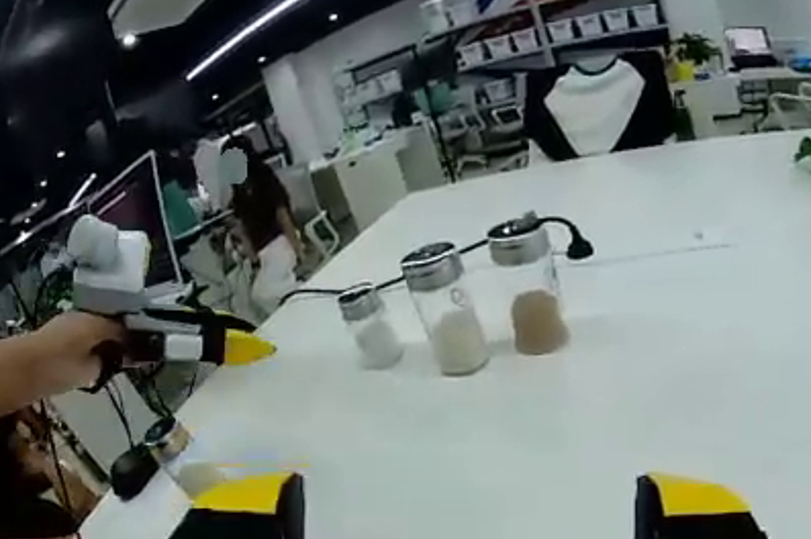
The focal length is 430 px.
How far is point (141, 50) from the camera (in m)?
2.808
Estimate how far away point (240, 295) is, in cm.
194.9
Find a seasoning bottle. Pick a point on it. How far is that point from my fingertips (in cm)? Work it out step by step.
Where the fingertips would meet: pixel (503, 462), depth ≈ 12.8 cm
Seasoning bottle: pixel (430, 268), depth ≈ 37.1 cm
Ahead = object depth − fingertip depth = 37.1 − 12.8 = 24.3 cm
Right of the fingertips ≈ -4.4 cm
Down from the fingertips ≈ -7.1 cm
Total distance = √(ahead² + right² + down²) = √(24.3² + (-4.4)² + (-7.1)²) = 25.7 cm
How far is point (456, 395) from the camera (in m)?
0.395
